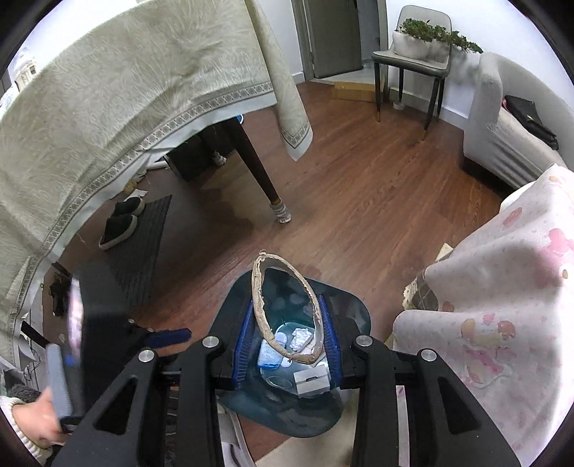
1. Need to know the nearer one: the bin near (x=362, y=311) or pixel (x=403, y=125).
bin near (x=362, y=311)
2. From the bin near (x=362, y=311), how far is pixel (x=241, y=368) in inches? Just the number.
10.1
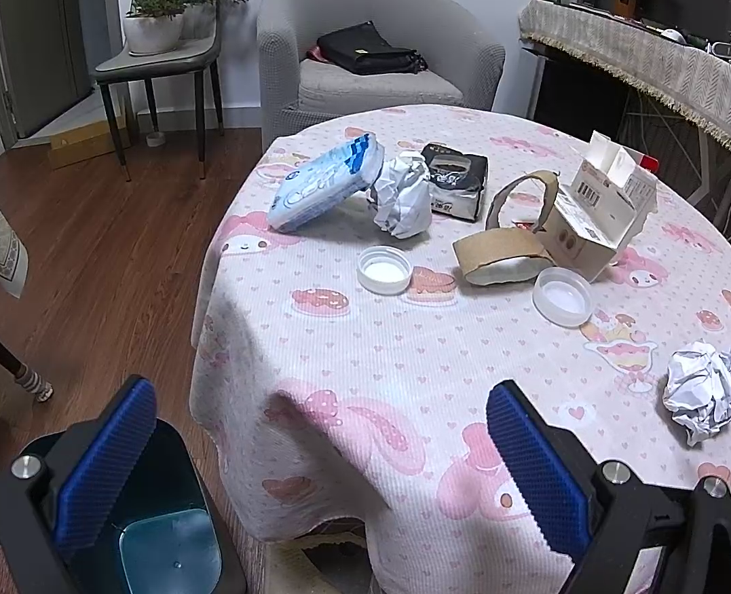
3. Need to know the nearer one: the round table near (x=458, y=398) or the blue wipes pack near (x=326, y=184).
round table
4. From the blue wipes pack near (x=326, y=184), how far is the dark trash bin near (x=158, y=554) in inches? Just the number.
24.1
